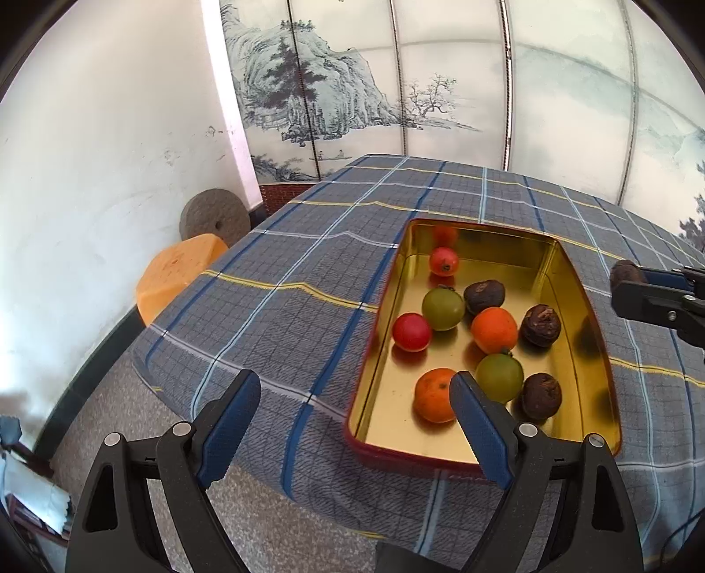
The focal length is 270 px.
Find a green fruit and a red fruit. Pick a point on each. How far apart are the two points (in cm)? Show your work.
Green fruit: at (441, 307), depth ≈ 20.9 cm
Red fruit: at (412, 333), depth ≈ 19.7 cm
Gap in the image plane ≈ 3.3 cm
Depth gap = 20.9 − 19.7 = 1.2 cm
Distance = √(gap in the image plane² + depth gap²) = √(3.3² + 1.2²) = 3.5 cm
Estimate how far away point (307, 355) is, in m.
0.22
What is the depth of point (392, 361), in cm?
20.7
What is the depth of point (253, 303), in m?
0.28
